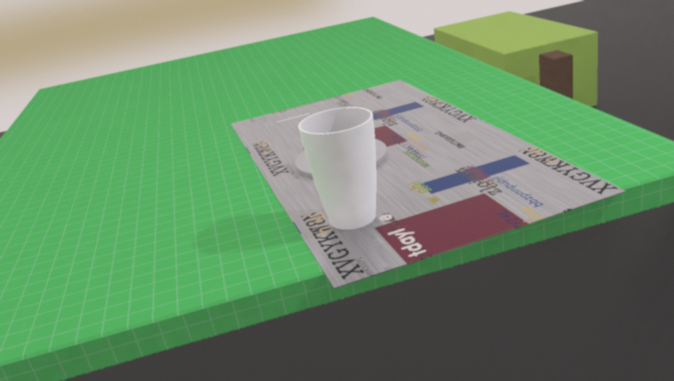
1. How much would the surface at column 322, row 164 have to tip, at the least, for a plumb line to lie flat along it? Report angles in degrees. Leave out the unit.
5
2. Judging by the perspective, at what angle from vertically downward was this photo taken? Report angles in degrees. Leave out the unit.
65
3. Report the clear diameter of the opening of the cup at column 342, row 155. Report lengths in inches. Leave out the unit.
2.2
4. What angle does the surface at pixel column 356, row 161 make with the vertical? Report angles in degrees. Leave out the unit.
5
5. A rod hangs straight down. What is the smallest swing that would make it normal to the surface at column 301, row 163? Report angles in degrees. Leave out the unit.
0
